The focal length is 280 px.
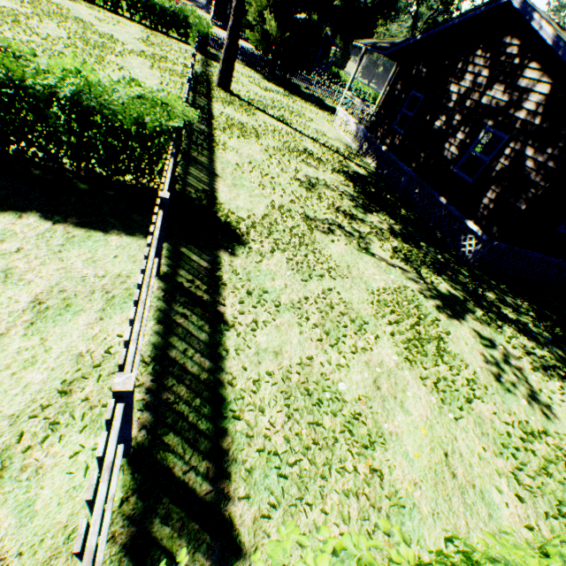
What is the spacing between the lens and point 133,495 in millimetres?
2525

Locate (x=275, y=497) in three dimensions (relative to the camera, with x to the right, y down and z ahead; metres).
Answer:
(-0.08, 2.19, 2.88)

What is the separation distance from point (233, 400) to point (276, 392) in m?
0.59

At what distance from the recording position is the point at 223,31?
152ft

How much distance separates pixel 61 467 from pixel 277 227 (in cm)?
556

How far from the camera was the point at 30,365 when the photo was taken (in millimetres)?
2961

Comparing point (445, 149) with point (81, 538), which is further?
point (445, 149)

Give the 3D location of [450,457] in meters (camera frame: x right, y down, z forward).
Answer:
(2.35, 2.45, 3.96)

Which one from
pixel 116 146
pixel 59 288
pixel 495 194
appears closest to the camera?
pixel 59 288

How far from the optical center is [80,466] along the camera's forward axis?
2.54m

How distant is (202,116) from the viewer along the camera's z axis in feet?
35.7

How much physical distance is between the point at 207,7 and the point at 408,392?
3781 inches

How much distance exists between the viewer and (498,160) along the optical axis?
900 centimetres

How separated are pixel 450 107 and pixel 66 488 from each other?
14.6 metres

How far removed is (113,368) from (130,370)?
55.6 inches

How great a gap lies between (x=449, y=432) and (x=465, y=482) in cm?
64

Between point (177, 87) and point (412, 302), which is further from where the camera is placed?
point (177, 87)

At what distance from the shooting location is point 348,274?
21.2 ft

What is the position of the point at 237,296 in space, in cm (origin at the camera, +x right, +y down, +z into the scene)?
(-76, 23, 473)

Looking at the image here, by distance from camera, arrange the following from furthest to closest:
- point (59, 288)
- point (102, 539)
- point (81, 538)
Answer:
point (59, 288) > point (102, 539) > point (81, 538)

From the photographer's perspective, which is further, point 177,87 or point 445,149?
point 177,87

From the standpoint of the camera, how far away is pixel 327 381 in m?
4.15

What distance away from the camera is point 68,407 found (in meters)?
2.82
